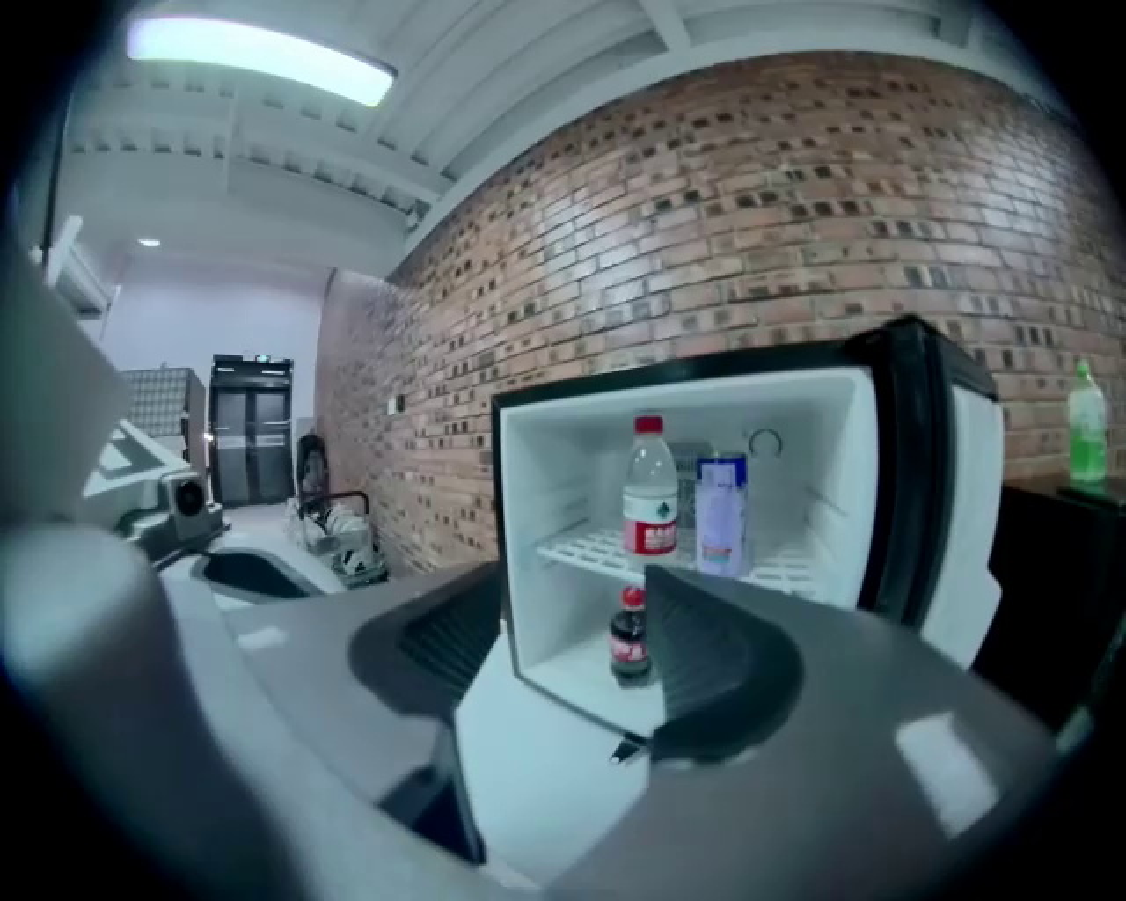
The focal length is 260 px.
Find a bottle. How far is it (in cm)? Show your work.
Location: (651, 477)
Edge pixels: (623, 491), (676, 491)
Size in pixels = 676 - 623 = 53 px
Real size ≈ 5.7 cm
Distance = focal length · real size / size in pixels = 260 · 5.7 / 53 = 28.0 cm
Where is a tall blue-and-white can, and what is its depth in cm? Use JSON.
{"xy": [722, 477], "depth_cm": 23.7}
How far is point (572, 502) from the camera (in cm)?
44.5
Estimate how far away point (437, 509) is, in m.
1.21
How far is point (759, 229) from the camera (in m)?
0.43
